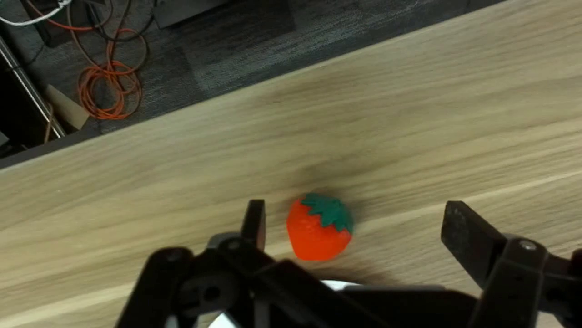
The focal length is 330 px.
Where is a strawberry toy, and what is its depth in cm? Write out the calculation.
Location: (315, 232)
Edges: (286, 227), (353, 227)
Span in the image = 353 - 286 = 67 px
Physical span: about 4.5 cm
Distance from the camera = focal length * physical span / span in the image = 330 * 4.5 / 67 = 22.2 cm
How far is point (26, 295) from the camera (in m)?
0.285
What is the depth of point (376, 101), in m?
0.227
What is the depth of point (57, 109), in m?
1.307
